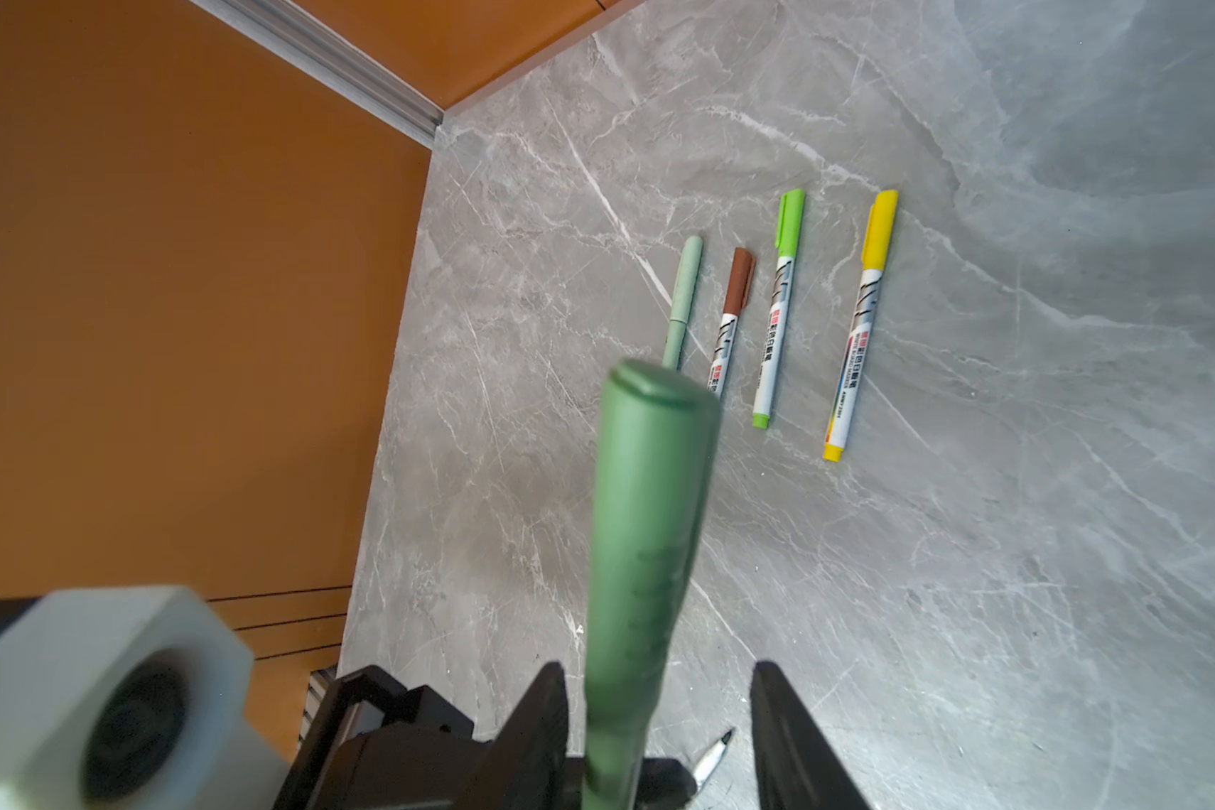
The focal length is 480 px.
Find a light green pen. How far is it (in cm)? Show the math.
Location: (789, 208)
Edges: (762, 427), (793, 189)
Span in pixels = √((793 − 762)² + (427 − 189)²) = 240 px
Physical span ≈ 14.0 cm
Depth = focal length × physical span ÷ span in pixels = 480 × 14.0 ÷ 240 = 28.0 cm
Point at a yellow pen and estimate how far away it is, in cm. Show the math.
Location: (884, 208)
Edges: (831, 460), (888, 190)
Span in pixels = √((888 − 831)² + (460 − 190)²) = 276 px
Physical span ≈ 14.2 cm
Depth = focal length × physical span ÷ span in pixels = 480 × 14.2 ÷ 276 = 24.7 cm
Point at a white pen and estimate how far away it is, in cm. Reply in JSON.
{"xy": [708, 762], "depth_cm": 28.3}
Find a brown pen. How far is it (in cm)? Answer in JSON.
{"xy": [742, 268], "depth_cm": 31.4}
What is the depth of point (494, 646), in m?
0.419
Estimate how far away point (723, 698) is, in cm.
28.5
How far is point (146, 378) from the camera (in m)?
0.495
